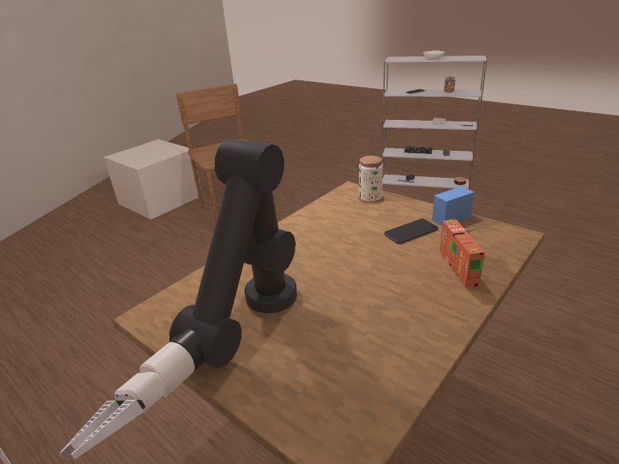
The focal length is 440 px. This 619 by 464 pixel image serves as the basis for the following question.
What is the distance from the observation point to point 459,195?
133.0cm

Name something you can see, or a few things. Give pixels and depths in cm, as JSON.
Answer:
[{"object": "jar", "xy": [371, 179], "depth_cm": 147.2}, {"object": "box", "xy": [453, 205], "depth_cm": 132.1}, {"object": "phone", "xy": [410, 230], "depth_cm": 132.1}]

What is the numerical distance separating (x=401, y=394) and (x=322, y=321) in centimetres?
25.6

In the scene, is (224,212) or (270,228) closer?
(224,212)

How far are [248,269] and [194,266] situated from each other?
150.2 centimetres

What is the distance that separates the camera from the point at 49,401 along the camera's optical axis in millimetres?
1805

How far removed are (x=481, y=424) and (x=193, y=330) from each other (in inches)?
49.31

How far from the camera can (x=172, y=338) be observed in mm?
869

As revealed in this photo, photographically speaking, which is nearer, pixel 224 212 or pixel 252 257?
pixel 224 212

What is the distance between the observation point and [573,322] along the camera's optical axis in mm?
2025

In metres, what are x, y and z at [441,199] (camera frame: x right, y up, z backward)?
(0.398, 0.097, -1.319)

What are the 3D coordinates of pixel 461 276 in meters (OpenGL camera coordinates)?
(0.382, -0.112, -1.098)

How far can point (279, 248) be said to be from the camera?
0.975 m

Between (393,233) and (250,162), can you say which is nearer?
(250,162)

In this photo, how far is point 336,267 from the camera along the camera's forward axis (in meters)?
1.193

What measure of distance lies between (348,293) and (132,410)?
56.3 centimetres

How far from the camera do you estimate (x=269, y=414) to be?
0.801 metres

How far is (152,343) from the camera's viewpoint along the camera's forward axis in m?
0.977
